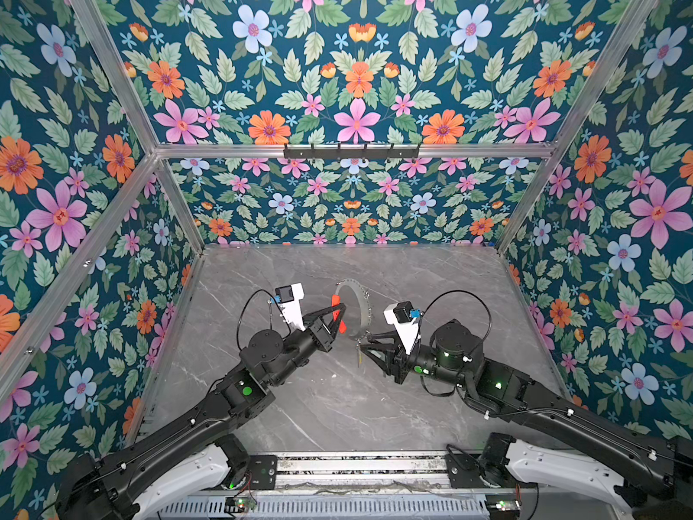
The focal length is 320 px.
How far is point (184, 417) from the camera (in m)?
0.49
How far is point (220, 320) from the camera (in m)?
1.03
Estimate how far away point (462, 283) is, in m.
1.12
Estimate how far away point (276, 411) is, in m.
0.85
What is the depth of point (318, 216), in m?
1.17
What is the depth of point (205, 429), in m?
0.49
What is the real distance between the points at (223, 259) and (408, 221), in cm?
70.8
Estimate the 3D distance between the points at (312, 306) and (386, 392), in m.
0.36
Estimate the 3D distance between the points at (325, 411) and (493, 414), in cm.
46.7
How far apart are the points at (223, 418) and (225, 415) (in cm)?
0.5
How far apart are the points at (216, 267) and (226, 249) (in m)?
0.10
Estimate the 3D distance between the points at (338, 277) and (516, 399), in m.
0.73
